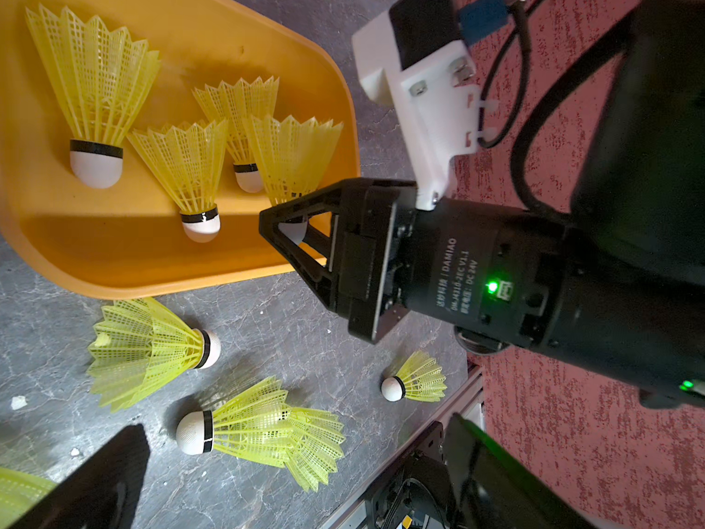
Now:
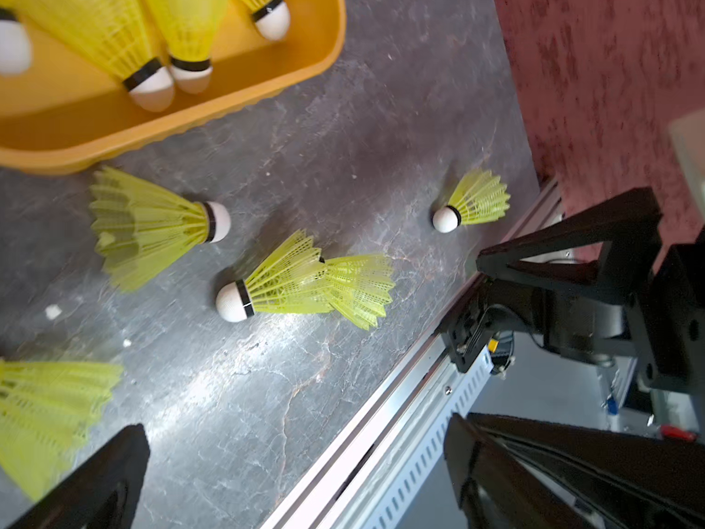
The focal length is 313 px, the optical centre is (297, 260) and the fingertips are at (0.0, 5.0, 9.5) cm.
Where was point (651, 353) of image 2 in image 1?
out of view
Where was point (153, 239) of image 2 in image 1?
[153, 351]
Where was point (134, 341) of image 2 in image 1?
[82, 451]
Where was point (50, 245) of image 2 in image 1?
[49, 334]
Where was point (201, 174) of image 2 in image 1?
[207, 300]
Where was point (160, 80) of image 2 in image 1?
[212, 225]
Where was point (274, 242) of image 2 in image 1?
[247, 375]
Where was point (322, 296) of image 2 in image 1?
[279, 452]
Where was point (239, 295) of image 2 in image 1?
[203, 428]
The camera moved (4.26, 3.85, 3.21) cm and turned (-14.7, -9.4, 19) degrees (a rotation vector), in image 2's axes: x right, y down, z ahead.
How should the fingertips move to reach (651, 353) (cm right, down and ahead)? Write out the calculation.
Match in image 1: out of view, so can't triangulate
Depth ≈ 15.3 cm
Right of the camera ≈ 17.4 cm
Down from the camera ≈ 4.3 cm
From the fingertips = (right, down, depth) − fingertips = (17.4, 4.3, 15.3) − (0.0, 5.0, 9.5) = (17.4, -0.7, 5.8) cm
Between the fingers? no
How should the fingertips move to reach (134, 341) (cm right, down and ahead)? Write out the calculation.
Match in image 1: (82, 451)
Lens distortion: small
Corrected for the turn = (82, 451) rotated by (14.7, 9.4, -19) degrees = (216, 385)
Shift in x = 216 − 134 = 82 px
Pixels from centre = 216 − 297 = -81 px
Depth = (focal length × move right − pixels from centre × move ahead) ÷ shift = (313 × 4.26 − (-81) × 3.21) ÷ 82 = (1333.38 − (-260.01)) ÷ 82 = 1593.39 ÷ 82 = 19.4 cm
Right of the camera ≈ -10.1 cm
Down from the camera ≈ 4.7 cm
From the fingertips = (right, down, depth) − fingertips = (-10.1, 4.7, 19.4) − (0.0, 5.0, 9.5) = (-10.1, -0.3, 9.9) cm
Between the fingers? no
